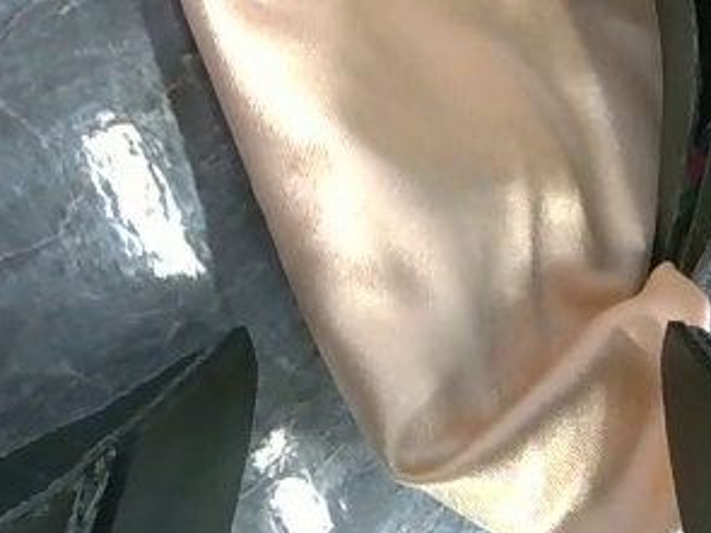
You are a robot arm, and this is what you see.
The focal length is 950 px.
[INFO] closest to lens, pixel (37,121) or pixel (430,182): pixel (37,121)
[INFO] pixel (307,54) depth: 156 millimeters
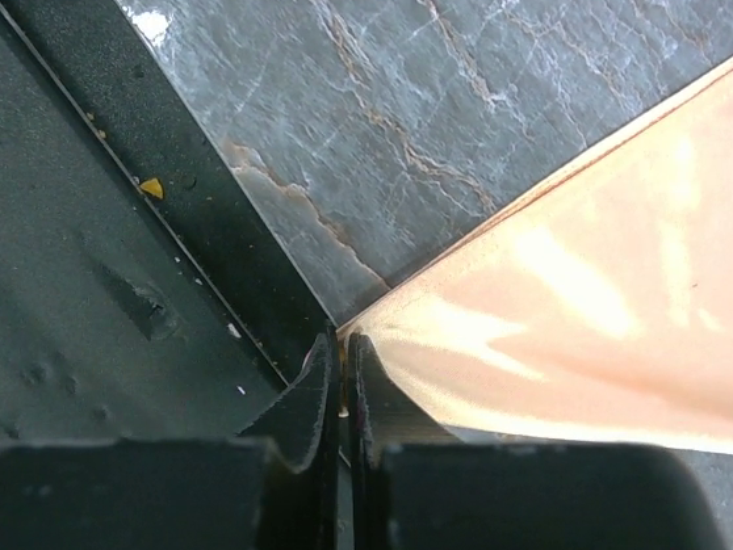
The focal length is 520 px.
[INFO] closest to lens, pixel (708,99) or pixel (206,105): pixel (206,105)
[INFO] pixel (19,206) depth: 119 millimeters
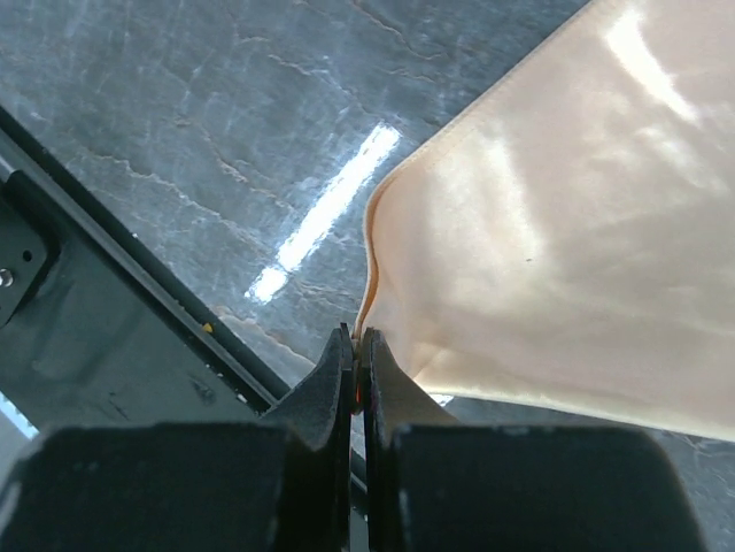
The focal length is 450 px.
[INFO] closest to lens, pixel (110,261) or pixel (402,190): pixel (402,190)
[INFO] pixel (59,451) depth: 33 millimeters
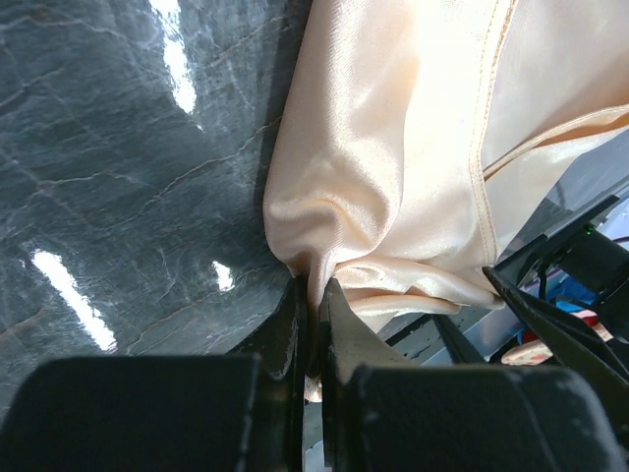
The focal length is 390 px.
[INFO] closest to lens, pixel (211,267) or pixel (288,15): pixel (288,15)
[INFO] pixel (353,42) depth: 99 millimeters
